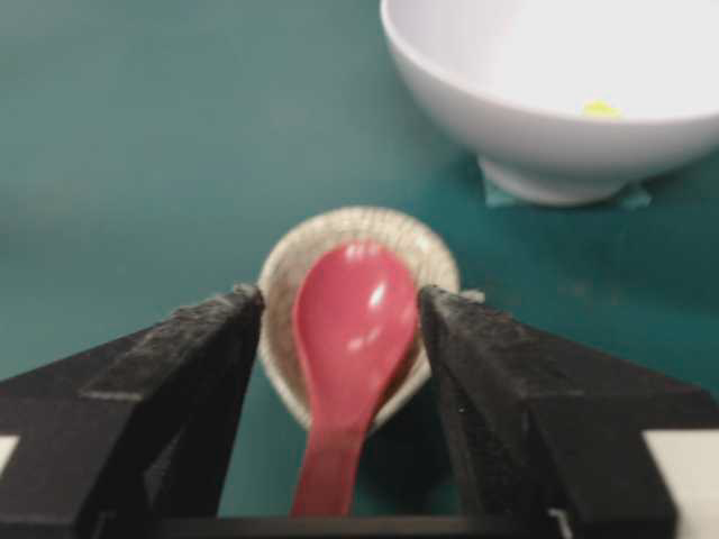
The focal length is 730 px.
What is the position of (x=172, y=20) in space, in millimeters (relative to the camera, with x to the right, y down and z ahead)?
(-105, -150, 422)

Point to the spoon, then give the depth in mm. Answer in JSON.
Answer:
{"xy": [354, 326], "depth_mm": 225}

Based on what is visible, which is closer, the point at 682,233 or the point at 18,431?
the point at 18,431

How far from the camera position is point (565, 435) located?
0.08m

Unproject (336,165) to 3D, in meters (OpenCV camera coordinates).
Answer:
(-0.008, -0.050, 0.315)

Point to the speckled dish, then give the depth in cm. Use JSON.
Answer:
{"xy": [437, 253], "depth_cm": 23.5}

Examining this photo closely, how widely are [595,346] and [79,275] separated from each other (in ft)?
0.60

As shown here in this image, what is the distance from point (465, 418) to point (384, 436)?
0.10 meters

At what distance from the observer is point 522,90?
0.33m

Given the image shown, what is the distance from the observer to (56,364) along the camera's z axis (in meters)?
0.10

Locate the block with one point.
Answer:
(601,110)

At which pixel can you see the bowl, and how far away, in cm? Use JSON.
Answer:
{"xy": [539, 134], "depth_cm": 23.0}

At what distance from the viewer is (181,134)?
33.5 centimetres

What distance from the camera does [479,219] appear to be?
0.29m

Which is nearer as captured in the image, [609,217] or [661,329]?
[661,329]

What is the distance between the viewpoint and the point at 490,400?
4.21 inches

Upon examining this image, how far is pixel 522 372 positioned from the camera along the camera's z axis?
9.8 centimetres

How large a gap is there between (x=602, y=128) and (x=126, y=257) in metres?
0.17

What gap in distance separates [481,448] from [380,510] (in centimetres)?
8.9

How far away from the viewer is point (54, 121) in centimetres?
34.5

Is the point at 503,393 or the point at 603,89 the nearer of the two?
the point at 503,393
